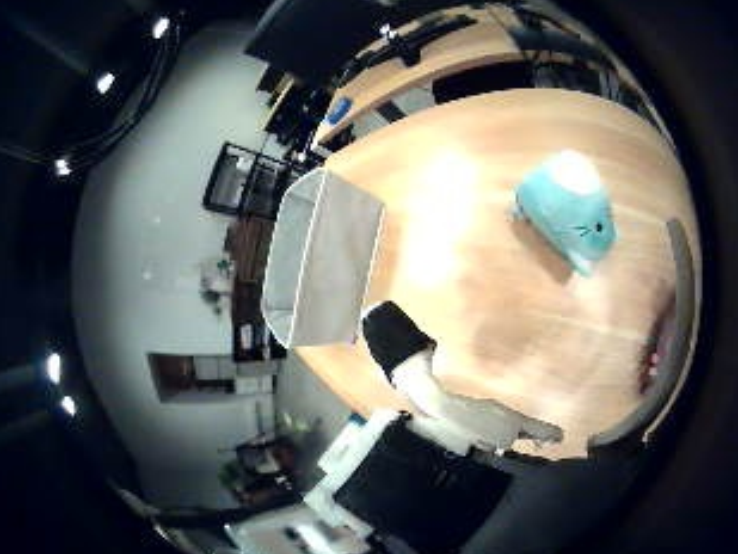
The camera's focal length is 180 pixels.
Query: Along the viewing direction, how far away is the surface at (529,299)?
Result: About 0.18 metres.
Query: How far into the scene is the surface at (409,211), counting from the camera?
Result: About 0.34 metres.
Query: quick q: the surface at (216,268) under 0.76 metres from the cam? Write 1 for yes and 0 for no.
Result: 0
Query: How far from the camera would you say the surface at (294,125) is?
Result: About 1.87 metres.
Query: Hey, which is nearer the camera, the surface at (259,223) or the surface at (244,385)?
Result: The surface at (259,223).
Query: Give me the depth of the surface at (259,199).
Result: About 2.17 metres.
